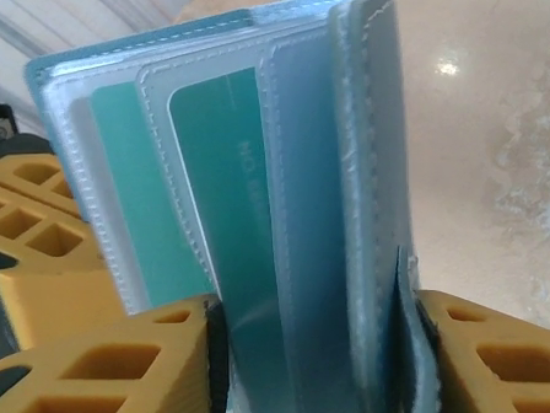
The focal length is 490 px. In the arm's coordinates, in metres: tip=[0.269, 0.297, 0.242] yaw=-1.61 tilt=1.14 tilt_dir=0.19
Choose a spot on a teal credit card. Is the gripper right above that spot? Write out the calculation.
Teal credit card: at (222, 181)
Spot straight below the gripper: (319, 314)
Error right in the picture ~ -0.004 m
Error up in the picture ~ 0.016 m
Picture right, in the arm's axes = (cos(yaw), sin(yaw)) = (cos(-1.61), sin(-1.61)) = (-0.039, -0.999)
Picture up, in the arm's axes = (-sin(yaw), cos(yaw)) = (0.999, -0.039)
Move = error right * picture right + error up * picture up = -0.004 * (-0.039, -0.999) + 0.016 * (0.999, -0.039) = (0.016, 0.003) m
New position = tip + move = (0.269, 0.297) + (0.016, 0.003) = (0.285, 0.300) m
Distance to move = sqrt(0.016**2 + 0.003**2) = 0.016 m
Lined up (within 0.02 m)? 0.016 < 0.02, so yes
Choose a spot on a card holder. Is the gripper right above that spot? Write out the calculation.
Card holder: at (356, 167)
Spot straight below the gripper: (319, 314)
Error right in the picture ~ 0.021 m
Error up in the picture ~ 0.012 m
Picture right, in the arm's axes = (cos(yaw), sin(yaw)) = (cos(-1.61), sin(-1.61)) = (-0.039, -0.999)
Picture up, in the arm's axes = (-sin(yaw), cos(yaw)) = (0.999, -0.039)
Move = error right * picture right + error up * picture up = 0.021 * (-0.039, -0.999) + 0.012 * (0.999, -0.039) = (0.011, -0.021) m
New position = tip + move = (0.269, 0.297) + (0.011, -0.021) = (0.280, 0.276) m
Distance to move = sqrt(0.011**2 + (-0.021)**2) = 0.024 m
Lined up (within 0.02 m)? 0.024 >= 0.02, so no
